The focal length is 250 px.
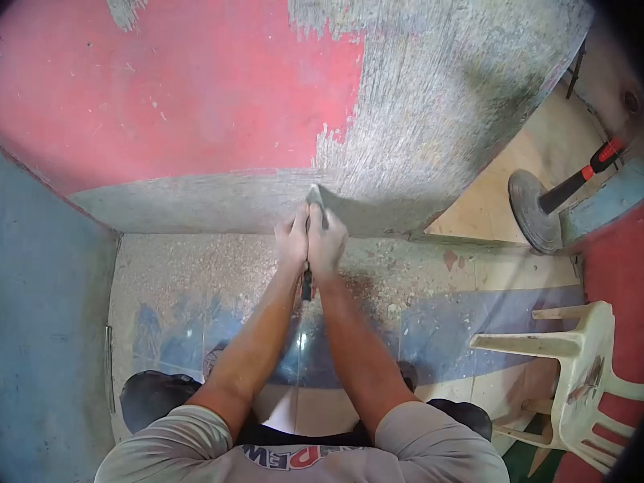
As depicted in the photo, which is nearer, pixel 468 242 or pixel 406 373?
pixel 406 373

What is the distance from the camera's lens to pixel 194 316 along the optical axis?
2.217 ft

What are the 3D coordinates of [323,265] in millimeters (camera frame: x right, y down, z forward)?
(4, 43, 453)

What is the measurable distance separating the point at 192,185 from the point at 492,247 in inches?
37.71

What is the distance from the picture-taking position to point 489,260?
75.1 centimetres

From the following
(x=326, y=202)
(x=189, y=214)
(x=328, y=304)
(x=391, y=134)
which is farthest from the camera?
(x=189, y=214)

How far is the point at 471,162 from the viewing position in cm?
37.8

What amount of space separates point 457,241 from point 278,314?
2.060 feet

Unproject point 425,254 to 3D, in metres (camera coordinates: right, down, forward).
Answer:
(0.342, 0.041, 0.769)

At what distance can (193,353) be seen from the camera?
633 mm

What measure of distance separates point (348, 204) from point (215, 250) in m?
0.46

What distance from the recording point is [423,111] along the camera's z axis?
0.946 ft

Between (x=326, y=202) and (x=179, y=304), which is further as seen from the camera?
(x=179, y=304)

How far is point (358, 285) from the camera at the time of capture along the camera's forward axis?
722 mm

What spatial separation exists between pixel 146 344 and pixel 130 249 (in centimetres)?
36.5

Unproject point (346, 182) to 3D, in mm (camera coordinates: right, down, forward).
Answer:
(48, -116, 474)

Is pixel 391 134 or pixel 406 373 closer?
pixel 391 134

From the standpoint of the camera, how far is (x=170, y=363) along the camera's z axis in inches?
24.00

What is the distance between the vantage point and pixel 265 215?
2.056 feet

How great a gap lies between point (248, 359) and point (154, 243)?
65.0cm

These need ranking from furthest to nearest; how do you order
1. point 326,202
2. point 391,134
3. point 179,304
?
point 179,304
point 326,202
point 391,134

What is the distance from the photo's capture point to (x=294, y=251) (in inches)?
17.53

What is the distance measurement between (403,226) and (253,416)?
0.71 meters
